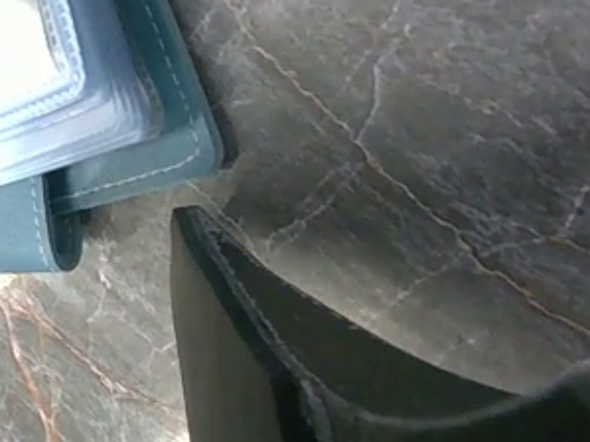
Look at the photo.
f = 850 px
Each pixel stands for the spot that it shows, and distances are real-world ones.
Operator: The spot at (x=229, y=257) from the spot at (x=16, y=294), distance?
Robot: Approximately 93 mm.
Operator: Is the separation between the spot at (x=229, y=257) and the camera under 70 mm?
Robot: Nope
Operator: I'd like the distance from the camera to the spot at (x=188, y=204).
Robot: 157 mm.
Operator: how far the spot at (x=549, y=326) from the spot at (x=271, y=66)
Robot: Approximately 55 mm.
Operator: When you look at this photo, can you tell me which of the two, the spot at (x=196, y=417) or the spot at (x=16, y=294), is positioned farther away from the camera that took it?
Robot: That would be the spot at (x=16, y=294).
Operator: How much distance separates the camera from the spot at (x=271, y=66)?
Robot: Somewhere near 138 mm.
